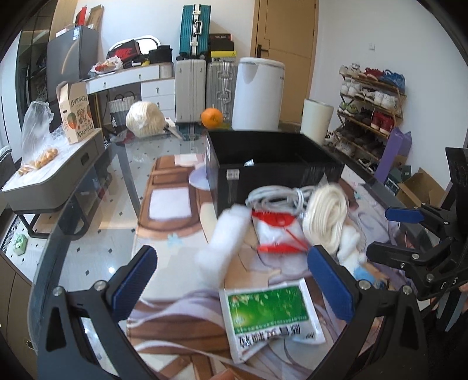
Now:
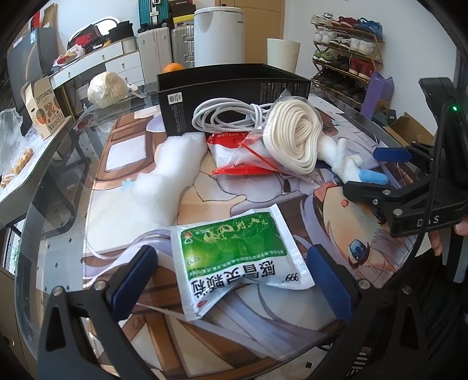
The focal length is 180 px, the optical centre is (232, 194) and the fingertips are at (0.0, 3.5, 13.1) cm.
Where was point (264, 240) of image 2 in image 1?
[293, 308]
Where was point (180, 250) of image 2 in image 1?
[228, 310]
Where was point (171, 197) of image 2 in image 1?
[224, 268]
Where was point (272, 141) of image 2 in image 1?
[310, 227]
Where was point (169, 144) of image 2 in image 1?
[225, 219]
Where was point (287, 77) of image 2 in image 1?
[326, 160]
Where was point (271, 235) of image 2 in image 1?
[299, 304]
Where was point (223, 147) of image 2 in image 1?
[267, 225]
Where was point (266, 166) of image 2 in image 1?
[300, 247]
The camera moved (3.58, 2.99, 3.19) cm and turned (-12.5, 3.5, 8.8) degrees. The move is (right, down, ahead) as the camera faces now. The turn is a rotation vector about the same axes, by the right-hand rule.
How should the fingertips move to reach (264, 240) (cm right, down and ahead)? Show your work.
Same point in image 1: (293, 308)
Lens distortion: too large to triangulate
Depth ≈ 11.4 cm
Right of the camera ≈ 2.1 cm
Down from the camera ≈ 3.1 cm
Offset = (right, down, depth) - fingertips = (2.1, 3.1, 11.4) - (0.0, 3.5, 13.1) = (2.1, -0.4, -1.7) cm
Would closing now pinch that exact spot? maybe
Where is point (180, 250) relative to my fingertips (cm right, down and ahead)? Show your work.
Same point in image 1: (228, 310)
Lens distortion: too large to triangulate
Depth ≈ 11.2 cm
Right of the camera ≈ -3.5 cm
Down from the camera ≈ 3.7 cm
Offset = (right, down, depth) - fingertips = (-3.5, 3.7, 11.2) - (0.0, 3.5, 13.1) = (-3.5, 0.2, -1.9) cm
Would closing now pinch that exact spot? maybe
